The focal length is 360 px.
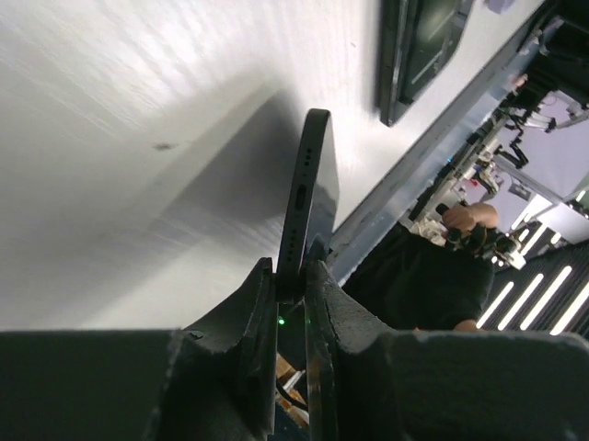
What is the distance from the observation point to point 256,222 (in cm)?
18.0

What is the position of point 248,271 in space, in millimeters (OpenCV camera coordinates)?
(-29, 30, 227)

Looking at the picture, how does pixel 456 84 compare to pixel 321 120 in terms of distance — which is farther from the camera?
pixel 456 84

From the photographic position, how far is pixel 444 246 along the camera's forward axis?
114.5cm

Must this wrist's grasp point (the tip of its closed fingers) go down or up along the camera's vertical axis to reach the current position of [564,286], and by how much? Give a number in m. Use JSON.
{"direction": "down", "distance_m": 0.555}

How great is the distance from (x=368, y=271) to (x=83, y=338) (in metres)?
1.235

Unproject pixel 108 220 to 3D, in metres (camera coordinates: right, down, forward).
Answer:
(-0.048, -0.001, 0.092)

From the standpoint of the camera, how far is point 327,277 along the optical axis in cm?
12.1

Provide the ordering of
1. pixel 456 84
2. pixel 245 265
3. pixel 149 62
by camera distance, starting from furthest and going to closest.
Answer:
pixel 456 84, pixel 245 265, pixel 149 62

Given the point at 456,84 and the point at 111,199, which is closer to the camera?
the point at 111,199

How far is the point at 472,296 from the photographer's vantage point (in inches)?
42.68

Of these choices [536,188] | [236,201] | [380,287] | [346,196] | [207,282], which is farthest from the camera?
[536,188]

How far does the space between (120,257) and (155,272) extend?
2.5 cm

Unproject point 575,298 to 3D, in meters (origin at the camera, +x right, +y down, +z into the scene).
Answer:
(2.522, 0.668, 3.206)

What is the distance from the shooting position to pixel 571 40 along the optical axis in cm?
53.0

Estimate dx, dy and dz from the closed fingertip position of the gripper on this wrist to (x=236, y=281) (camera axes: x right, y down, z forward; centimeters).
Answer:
(-3.6, 1.7, 7.3)

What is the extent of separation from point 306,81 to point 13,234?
0.097 metres

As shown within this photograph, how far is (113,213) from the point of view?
9.2 cm

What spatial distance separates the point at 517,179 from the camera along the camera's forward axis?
2.814 metres

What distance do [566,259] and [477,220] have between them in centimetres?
306.7

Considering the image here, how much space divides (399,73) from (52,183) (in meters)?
0.155

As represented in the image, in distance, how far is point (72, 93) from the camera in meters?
0.063

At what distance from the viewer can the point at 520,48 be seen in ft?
1.571

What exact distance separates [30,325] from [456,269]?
1.175 metres

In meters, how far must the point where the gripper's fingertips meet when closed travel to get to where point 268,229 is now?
0.057

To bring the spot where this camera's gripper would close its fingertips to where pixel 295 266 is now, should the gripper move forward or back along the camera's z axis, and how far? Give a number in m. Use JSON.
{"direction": "back", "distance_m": 0.028}
